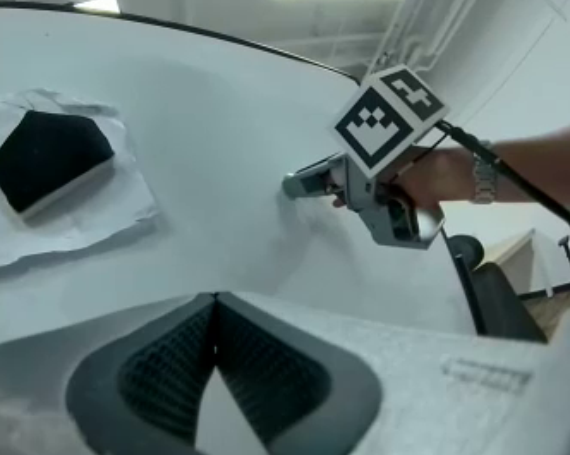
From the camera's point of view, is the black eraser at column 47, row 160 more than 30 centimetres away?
no

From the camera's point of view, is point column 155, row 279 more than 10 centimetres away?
yes

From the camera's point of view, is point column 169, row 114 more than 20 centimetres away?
yes

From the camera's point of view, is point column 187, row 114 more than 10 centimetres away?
yes

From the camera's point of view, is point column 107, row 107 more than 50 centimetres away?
no

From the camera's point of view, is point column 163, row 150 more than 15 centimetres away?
yes

